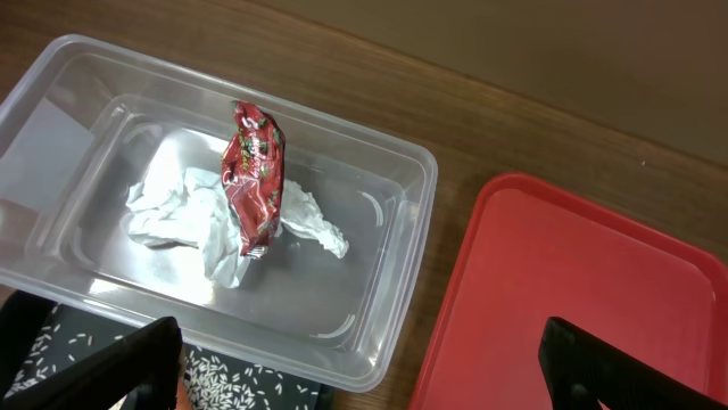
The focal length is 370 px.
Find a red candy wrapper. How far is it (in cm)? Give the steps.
Position in the image: (253, 177)
Opposite edges: (249, 254), (254, 104)
Span in pixels = sqrt((254 - 249)^2 + (254 - 104)^2) = 150 px
Physical span: about 12.3 cm
Distance = focal length * physical span / span in pixels = 370 * 12.3 / 150 = 30.3 cm
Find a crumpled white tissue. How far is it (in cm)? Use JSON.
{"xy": [187, 216], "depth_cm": 33.0}
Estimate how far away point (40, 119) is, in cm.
28.7
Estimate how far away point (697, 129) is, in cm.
40.2
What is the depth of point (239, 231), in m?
0.325
